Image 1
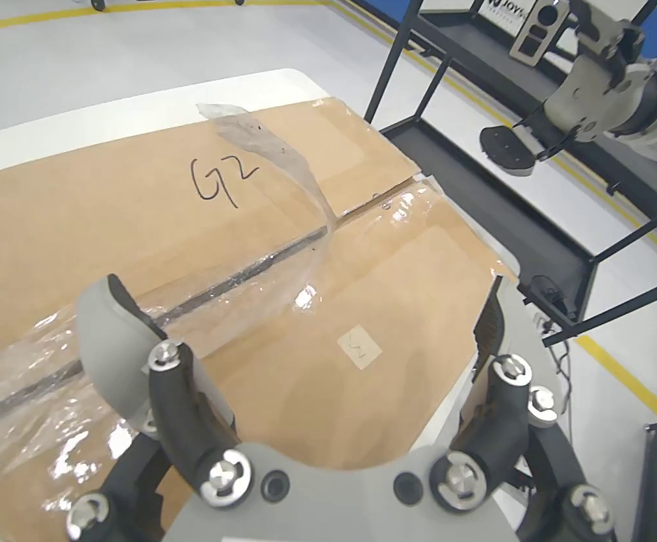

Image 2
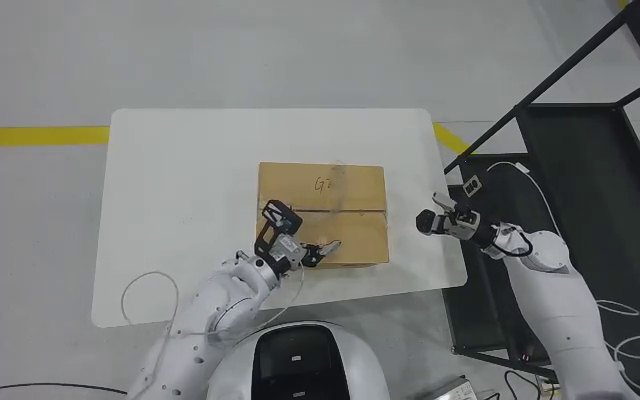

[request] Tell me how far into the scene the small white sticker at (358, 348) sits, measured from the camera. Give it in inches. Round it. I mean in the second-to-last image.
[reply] 7
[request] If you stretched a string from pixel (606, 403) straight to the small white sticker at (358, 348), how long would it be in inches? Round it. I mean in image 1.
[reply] 62
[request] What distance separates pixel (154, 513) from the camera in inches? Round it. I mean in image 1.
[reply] 3
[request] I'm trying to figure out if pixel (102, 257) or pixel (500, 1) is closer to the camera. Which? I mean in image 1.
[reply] pixel (102, 257)
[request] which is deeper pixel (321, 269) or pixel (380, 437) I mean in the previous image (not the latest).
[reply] pixel (321, 269)
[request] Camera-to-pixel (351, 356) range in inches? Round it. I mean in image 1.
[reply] 6
